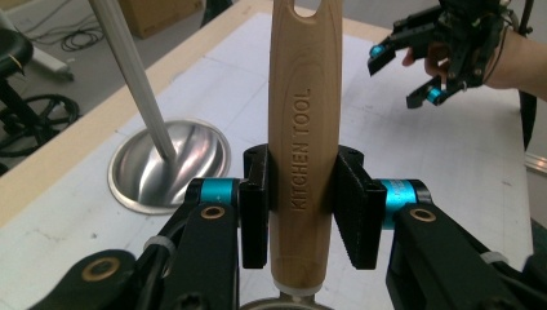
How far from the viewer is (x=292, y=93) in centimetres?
8.5

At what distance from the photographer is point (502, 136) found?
1.268 ft

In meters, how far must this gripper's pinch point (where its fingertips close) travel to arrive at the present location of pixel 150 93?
0.208

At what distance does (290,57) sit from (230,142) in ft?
0.974

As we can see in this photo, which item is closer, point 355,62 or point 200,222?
point 200,222

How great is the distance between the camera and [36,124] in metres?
1.050

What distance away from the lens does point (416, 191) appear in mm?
78

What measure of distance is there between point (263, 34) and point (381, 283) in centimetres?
46.3

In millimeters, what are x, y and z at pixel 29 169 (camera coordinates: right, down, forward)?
(-307, 20, 349)

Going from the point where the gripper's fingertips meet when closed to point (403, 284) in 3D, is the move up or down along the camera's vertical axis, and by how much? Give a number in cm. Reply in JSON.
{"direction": "down", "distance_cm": 2.5}

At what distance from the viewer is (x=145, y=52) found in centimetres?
159.9

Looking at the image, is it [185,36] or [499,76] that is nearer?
[499,76]

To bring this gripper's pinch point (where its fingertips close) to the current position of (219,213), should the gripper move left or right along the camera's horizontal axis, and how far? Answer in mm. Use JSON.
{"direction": "left", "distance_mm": 24}

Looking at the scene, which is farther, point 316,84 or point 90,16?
point 90,16

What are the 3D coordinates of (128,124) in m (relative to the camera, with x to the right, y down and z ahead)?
(-0.204, -0.042, 0.395)

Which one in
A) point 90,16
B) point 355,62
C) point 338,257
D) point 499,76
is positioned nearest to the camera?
point 338,257

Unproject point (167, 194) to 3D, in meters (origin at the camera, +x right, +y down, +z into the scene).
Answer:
(-0.119, 0.045, 0.314)

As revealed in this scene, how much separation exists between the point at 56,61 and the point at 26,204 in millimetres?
1472

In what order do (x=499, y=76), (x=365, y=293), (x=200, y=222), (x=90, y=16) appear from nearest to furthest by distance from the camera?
(x=200, y=222), (x=365, y=293), (x=499, y=76), (x=90, y=16)

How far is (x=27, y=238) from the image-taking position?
284mm

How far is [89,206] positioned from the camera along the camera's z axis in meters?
0.309

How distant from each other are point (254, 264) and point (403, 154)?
337 millimetres

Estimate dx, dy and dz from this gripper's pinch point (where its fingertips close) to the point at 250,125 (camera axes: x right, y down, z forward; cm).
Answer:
(-4.1, -4.6, 28.0)

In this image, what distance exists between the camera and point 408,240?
6.3 cm

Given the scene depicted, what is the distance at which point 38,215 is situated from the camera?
0.300 metres

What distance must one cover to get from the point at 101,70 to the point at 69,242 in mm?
1501

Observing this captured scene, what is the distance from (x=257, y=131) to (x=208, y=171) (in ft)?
0.303
